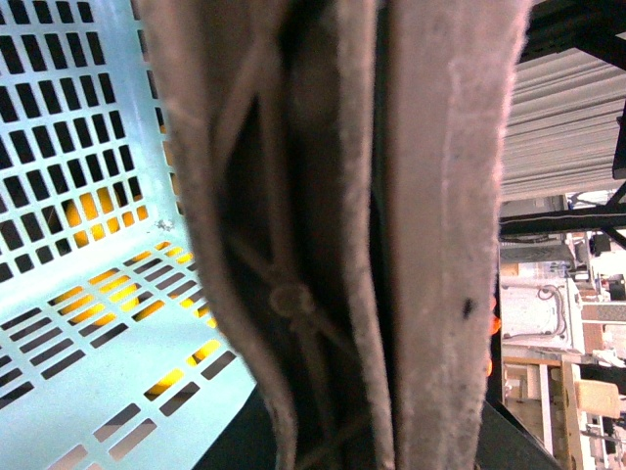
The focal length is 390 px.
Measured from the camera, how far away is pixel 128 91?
0.961ft

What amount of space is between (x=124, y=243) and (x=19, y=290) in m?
0.080

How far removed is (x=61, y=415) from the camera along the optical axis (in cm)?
21.8

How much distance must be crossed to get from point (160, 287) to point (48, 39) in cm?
18.1

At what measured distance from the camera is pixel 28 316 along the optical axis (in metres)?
0.283

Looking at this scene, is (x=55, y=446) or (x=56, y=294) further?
(x=56, y=294)

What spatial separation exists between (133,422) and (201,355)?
2.18 inches

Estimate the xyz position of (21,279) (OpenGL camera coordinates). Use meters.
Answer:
(-0.209, -0.028, -0.276)

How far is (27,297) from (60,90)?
14.8 centimetres

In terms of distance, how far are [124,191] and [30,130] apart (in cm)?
7.8

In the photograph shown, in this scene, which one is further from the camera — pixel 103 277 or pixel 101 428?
pixel 103 277

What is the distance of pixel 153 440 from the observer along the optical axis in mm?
209

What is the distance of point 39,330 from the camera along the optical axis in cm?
26.2

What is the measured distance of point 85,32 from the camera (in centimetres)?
26.3

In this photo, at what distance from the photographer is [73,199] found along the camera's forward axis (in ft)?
0.942

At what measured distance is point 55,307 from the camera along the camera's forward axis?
280 mm

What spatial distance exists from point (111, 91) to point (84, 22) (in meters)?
0.046

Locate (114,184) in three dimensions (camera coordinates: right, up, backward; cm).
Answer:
(-16.1, 4.5, -31.5)

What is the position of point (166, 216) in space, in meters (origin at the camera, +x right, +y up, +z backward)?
(-0.129, 0.021, -0.344)

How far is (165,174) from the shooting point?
330 millimetres

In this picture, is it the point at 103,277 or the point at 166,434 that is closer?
the point at 166,434
